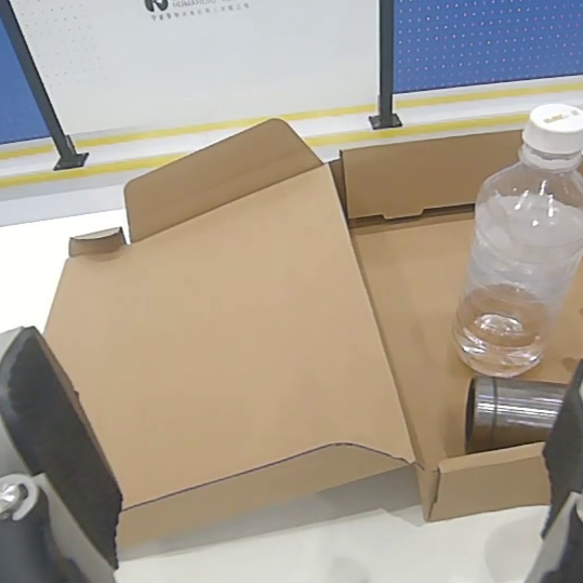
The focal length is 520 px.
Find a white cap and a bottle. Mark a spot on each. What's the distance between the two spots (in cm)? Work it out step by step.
White cap: at (555, 128), depth ≈ 24.9 cm
Bottle: at (535, 211), depth ≈ 27.8 cm
Gap across the image ≈ 3.4 cm
Depth gap = 27.8 − 24.9 = 2.9 cm
Total distance = √(gap across the image² + depth gap²) = √(3.4² + 2.9²) = 4.5 cm
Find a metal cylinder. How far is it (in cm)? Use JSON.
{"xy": [507, 413], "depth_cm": 29.6}
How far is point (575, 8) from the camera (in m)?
2.054
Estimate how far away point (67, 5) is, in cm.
191.0
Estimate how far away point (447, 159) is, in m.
0.472
